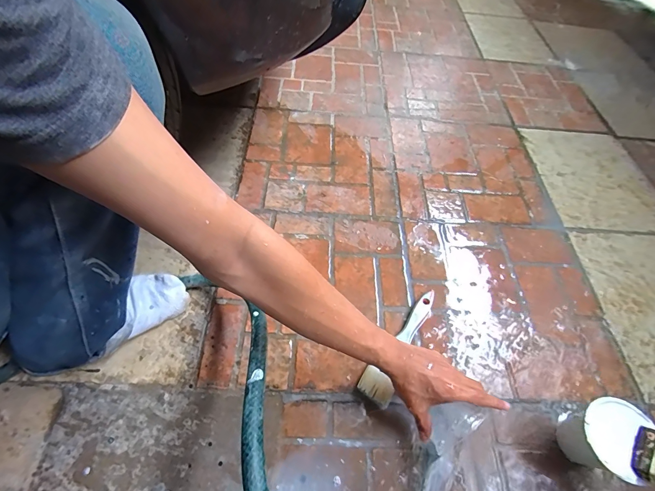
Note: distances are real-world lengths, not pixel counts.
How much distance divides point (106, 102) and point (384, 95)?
831mm

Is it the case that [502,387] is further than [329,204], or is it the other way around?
[329,204]

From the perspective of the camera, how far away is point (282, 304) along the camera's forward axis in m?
0.29

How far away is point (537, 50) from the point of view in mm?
1100

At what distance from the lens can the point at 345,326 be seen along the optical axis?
1.091 ft

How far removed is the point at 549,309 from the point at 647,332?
0.16m

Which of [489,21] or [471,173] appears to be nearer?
[471,173]

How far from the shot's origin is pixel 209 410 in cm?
44.4

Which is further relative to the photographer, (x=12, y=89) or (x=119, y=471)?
(x=119, y=471)

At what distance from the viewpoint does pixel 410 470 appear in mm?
425

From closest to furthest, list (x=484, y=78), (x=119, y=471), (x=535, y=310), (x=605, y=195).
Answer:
(x=119, y=471) → (x=535, y=310) → (x=605, y=195) → (x=484, y=78)

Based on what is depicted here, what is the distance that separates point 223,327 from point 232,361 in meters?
0.06

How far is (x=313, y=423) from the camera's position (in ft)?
1.47

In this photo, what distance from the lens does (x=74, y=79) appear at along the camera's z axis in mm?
159

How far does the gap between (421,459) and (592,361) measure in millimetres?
325

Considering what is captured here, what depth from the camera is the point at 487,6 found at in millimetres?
1311

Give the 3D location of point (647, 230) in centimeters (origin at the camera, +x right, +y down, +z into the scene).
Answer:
(66.2, -2.9, 69.2)

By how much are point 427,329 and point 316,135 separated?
1.637ft

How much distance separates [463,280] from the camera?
584 millimetres

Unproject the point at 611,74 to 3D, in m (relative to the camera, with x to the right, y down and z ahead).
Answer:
(0.883, -0.532, 1.055)

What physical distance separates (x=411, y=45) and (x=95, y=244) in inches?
42.03

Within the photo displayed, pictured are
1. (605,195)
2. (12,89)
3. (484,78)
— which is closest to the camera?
(12,89)

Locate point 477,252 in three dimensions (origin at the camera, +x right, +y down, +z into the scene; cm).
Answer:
(28.2, 1.4, 62.5)
